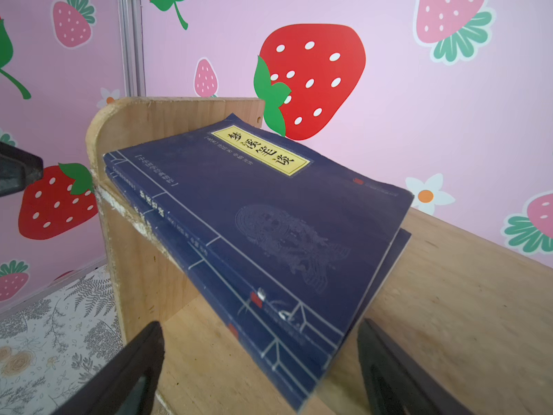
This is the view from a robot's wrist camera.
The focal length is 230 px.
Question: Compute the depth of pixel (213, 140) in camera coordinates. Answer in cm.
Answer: 20.2 cm

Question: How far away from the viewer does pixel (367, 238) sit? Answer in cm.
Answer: 13.6 cm

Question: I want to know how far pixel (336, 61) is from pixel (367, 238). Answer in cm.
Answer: 31.1 cm

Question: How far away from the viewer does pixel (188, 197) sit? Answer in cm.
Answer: 13.8 cm

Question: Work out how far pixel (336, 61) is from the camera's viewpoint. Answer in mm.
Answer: 351 mm

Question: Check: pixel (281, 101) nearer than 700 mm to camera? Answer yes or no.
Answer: yes

